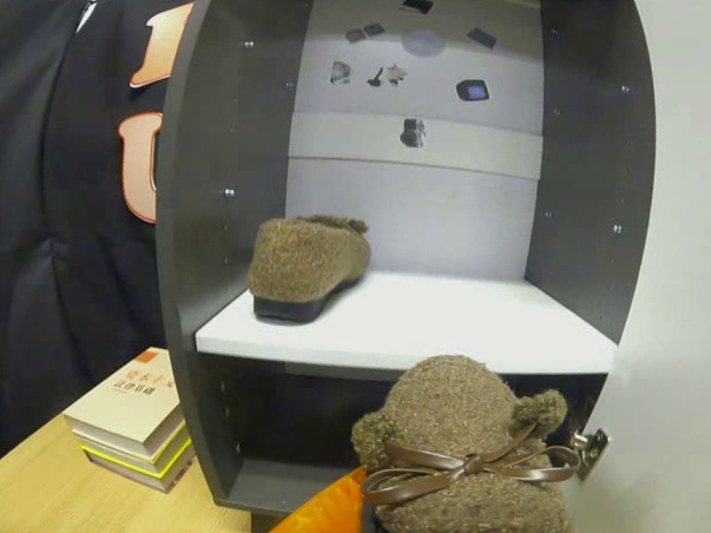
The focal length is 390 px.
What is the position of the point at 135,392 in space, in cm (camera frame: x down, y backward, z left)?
(19.0, -45.3, 31.5)

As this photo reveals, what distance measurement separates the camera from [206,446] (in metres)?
0.26

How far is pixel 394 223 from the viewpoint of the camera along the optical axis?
500 millimetres

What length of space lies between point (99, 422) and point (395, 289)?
16.45 inches

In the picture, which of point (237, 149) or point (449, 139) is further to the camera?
point (449, 139)

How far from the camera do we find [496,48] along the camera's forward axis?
17.57 inches

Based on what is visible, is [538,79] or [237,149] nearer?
[237,149]

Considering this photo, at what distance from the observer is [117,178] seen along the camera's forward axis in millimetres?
732

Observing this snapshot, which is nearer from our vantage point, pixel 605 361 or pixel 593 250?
pixel 605 361

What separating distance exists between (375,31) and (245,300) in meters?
0.46

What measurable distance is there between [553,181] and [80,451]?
810mm

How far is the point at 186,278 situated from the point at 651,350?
32.2cm

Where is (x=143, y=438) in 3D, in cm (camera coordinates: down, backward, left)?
(22.0, -36.2, 25.6)

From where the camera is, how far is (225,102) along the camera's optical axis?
27.4 cm

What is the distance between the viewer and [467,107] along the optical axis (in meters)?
0.47

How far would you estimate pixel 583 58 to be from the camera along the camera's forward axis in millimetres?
323

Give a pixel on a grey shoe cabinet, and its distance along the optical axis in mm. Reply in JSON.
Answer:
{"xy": [205, 164], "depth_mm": 262}

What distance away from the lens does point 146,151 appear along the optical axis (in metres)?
0.71
